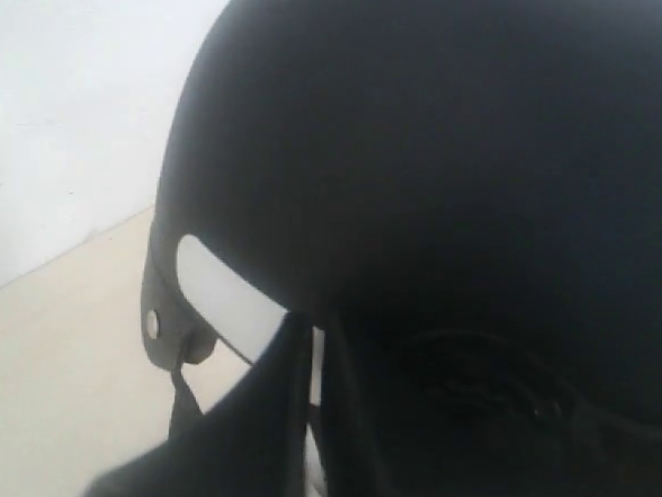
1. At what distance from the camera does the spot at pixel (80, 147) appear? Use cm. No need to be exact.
around 63 centimeters
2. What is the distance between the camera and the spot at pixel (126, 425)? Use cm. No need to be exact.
around 49 centimeters
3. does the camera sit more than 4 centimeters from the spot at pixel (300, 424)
yes
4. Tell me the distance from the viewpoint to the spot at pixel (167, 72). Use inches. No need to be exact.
around 26 inches
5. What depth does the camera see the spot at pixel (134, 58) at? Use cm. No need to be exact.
around 62 centimeters
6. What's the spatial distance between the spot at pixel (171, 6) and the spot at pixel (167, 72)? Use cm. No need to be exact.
around 8 centimeters
